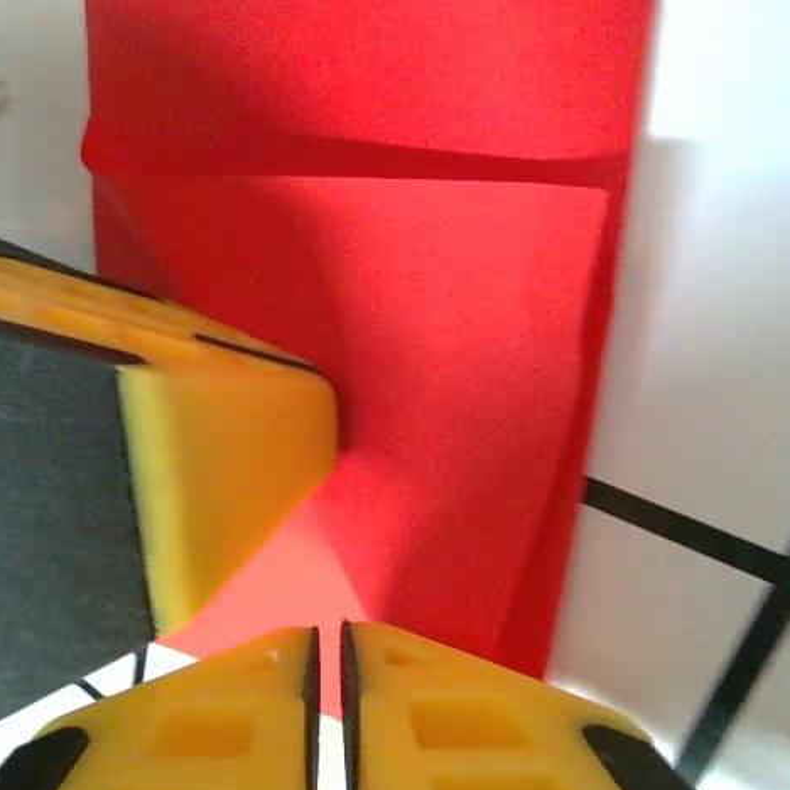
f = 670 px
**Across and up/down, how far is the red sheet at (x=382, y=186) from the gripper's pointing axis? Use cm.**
Aligning the claw with the red sheet at (x=382, y=186) in the gripper's own frame takes 0.7 cm right and 5.8 cm up.

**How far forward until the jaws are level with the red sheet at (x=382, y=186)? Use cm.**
Depth-wise, along the approach, the red sheet at (x=382, y=186) lies in front of the fingers by 3.5 cm.

